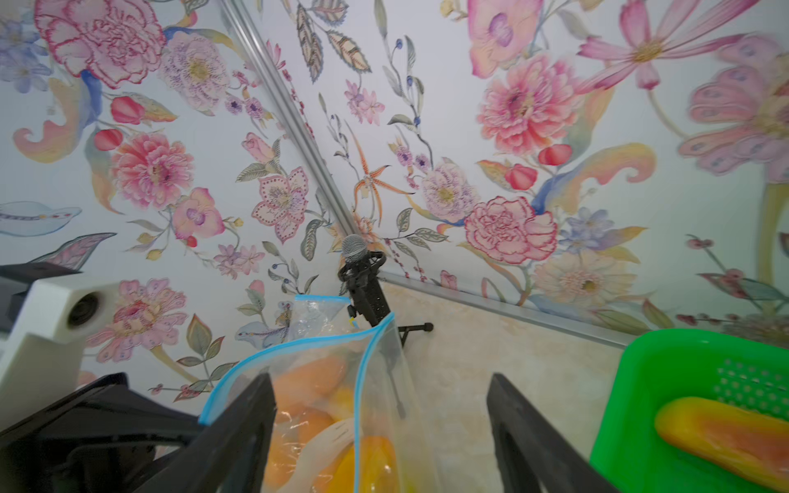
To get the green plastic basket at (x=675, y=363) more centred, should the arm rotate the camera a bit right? yes
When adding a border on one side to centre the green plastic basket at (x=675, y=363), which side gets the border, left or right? right
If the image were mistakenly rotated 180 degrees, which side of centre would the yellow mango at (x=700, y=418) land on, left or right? left
